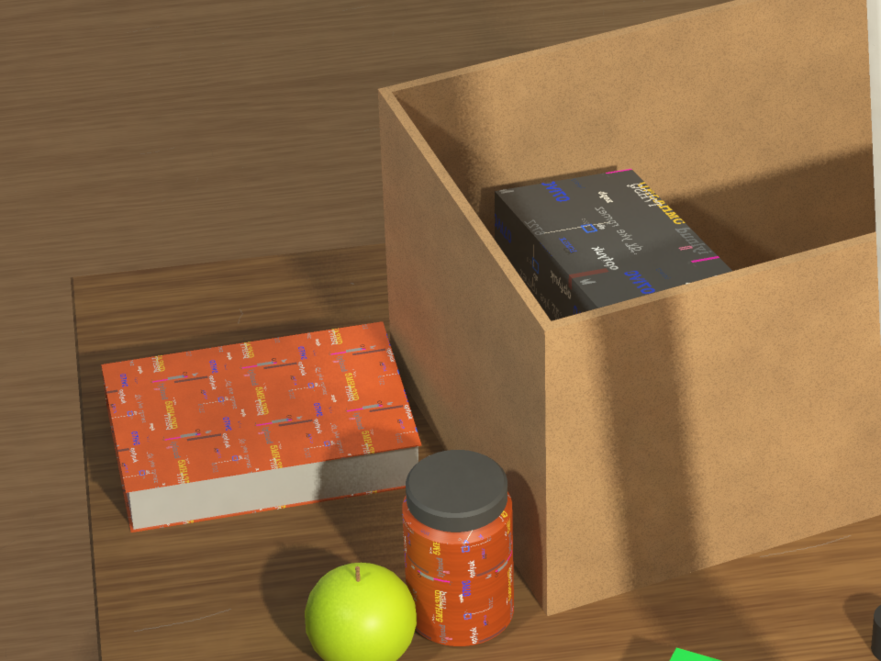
Q: I'd like to know which is nearer the camera: pixel (706, 4) or the jar at (459, 547).
A: jar at (459, 547)
Q: what depth is pixel (226, 323) at
Give it in meters. Leave out the unit.
A: 2.03
Q: Which is further off, pixel (680, 525) or pixel (8, 601)?
A: pixel (8, 601)
Q: Which lies at the greater depth: pixel (39, 410) or the book at (260, 426)?
A: pixel (39, 410)
Q: Between the book at (260, 426) and the jar at (459, 547), what's the distance in meters? Leave out the unit.
A: 0.22
